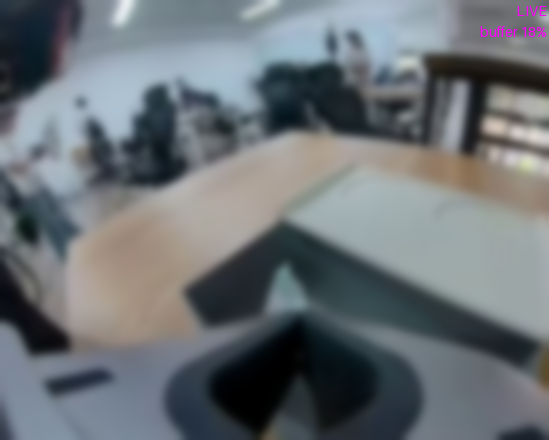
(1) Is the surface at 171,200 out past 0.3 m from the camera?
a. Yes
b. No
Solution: a. Yes
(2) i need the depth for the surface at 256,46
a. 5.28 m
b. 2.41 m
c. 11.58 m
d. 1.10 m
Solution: a. 5.28 m
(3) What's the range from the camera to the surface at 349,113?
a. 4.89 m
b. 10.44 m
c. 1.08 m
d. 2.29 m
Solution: c. 1.08 m
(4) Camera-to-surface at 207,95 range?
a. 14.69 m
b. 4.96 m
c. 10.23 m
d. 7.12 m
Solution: b. 4.96 m
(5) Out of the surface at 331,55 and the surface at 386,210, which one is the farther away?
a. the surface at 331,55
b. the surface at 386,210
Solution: a. the surface at 331,55
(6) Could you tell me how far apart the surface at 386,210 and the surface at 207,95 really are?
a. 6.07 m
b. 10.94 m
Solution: a. 6.07 m
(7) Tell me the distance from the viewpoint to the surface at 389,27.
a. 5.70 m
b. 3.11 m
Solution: b. 3.11 m
